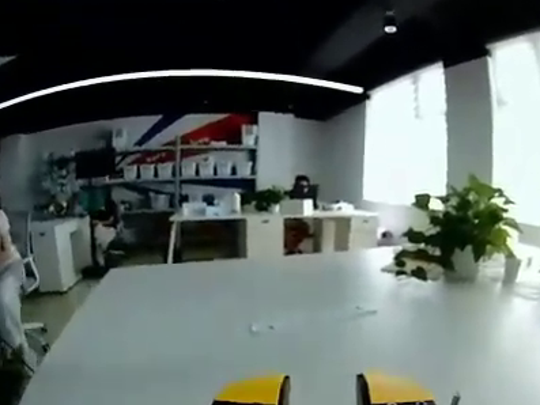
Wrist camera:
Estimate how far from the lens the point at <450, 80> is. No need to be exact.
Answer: 2.7 meters
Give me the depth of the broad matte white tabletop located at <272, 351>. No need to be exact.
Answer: 0.5 meters
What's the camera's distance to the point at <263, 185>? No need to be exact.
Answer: 6.4 meters
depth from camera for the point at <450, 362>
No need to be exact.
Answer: 0.4 meters
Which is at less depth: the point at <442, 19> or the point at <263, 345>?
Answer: The point at <263, 345>
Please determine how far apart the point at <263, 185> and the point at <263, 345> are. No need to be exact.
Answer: 5.9 meters
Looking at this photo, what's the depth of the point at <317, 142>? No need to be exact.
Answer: 6.7 meters
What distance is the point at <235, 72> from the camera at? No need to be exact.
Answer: 4.2 meters
